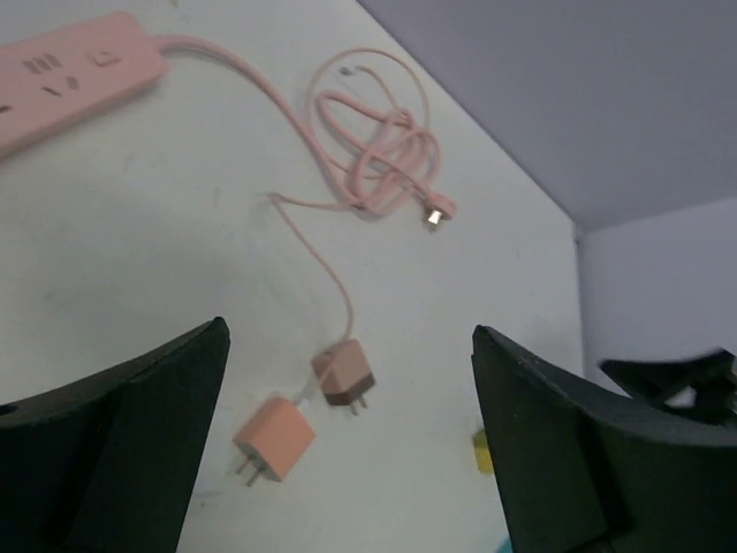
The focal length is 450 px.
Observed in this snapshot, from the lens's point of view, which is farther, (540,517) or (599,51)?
(599,51)

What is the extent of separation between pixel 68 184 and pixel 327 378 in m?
0.23

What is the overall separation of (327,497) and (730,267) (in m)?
0.80

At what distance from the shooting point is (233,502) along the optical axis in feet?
1.03

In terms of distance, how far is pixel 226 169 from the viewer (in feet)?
1.17

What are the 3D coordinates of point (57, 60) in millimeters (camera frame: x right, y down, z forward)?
(-181, -128, 261)

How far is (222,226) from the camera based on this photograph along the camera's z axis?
1.137ft

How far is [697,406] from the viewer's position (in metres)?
0.46

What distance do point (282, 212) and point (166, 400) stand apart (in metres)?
0.30

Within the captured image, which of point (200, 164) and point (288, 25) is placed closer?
point (200, 164)

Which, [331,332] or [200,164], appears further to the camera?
[331,332]

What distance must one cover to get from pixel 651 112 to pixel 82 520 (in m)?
0.76

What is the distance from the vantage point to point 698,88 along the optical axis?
1.893ft

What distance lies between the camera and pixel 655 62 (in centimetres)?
54.8

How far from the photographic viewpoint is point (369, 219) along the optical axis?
0.47 meters

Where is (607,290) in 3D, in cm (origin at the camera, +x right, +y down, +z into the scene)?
(48.9, 2.3, 91.0)

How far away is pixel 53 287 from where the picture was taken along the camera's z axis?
0.853ft
